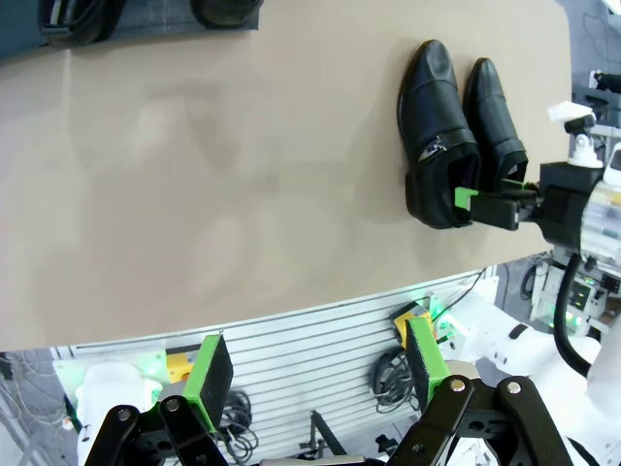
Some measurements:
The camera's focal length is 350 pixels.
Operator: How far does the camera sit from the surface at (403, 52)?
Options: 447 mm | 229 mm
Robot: 447 mm
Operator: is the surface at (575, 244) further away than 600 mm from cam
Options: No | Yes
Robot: No
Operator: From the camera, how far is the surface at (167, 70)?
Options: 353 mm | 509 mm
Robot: 353 mm
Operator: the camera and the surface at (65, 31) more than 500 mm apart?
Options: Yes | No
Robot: No
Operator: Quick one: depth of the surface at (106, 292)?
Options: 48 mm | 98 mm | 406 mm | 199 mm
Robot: 406 mm
